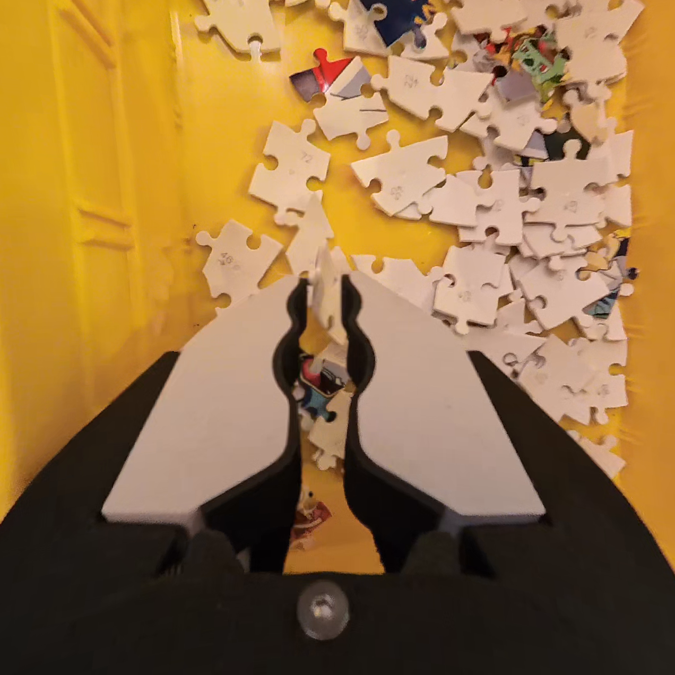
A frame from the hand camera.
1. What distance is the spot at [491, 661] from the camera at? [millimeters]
It's about 48 millimeters away.
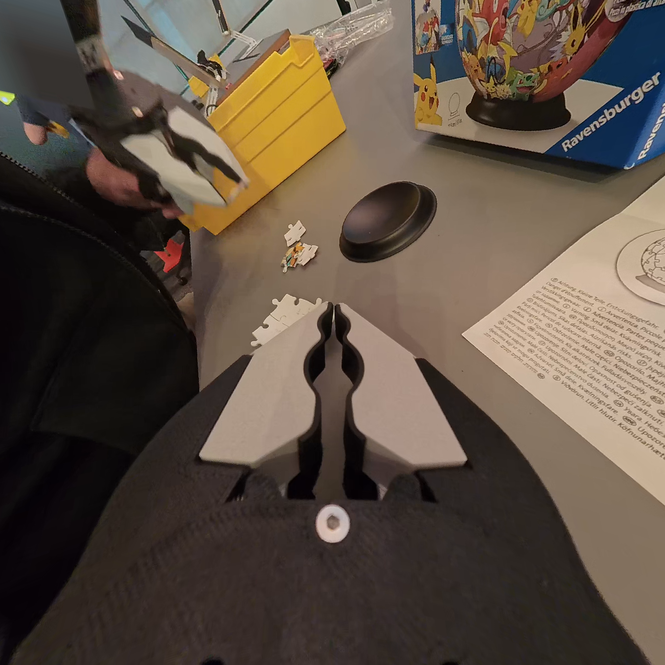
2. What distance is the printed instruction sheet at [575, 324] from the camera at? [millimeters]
It's about 135 millimeters away.
